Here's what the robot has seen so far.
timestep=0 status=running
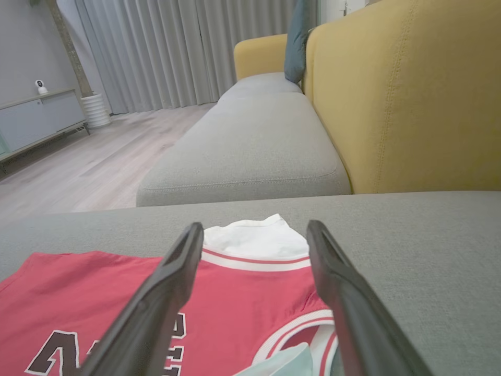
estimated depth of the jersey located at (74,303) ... 0.28 metres
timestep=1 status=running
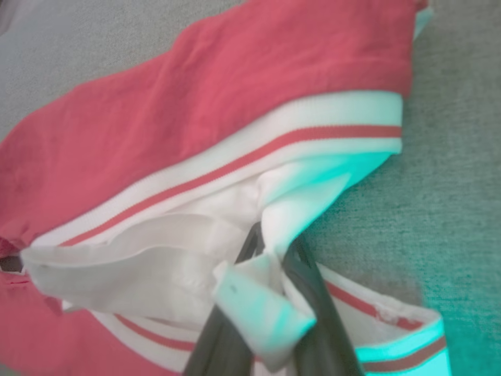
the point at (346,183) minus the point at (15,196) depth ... -0.08 metres
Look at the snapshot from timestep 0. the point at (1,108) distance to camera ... 1.98 metres
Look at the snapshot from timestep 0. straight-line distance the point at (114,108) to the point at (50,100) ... 1.51 metres
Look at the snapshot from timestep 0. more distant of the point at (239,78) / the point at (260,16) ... the point at (260,16)
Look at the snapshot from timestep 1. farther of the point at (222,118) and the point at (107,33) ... the point at (107,33)
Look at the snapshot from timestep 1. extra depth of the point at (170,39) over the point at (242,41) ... 0.05 metres
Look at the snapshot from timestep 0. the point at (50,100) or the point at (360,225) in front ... the point at (360,225)
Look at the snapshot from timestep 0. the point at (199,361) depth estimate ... 0.20 metres
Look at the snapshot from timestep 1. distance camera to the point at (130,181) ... 0.12 metres
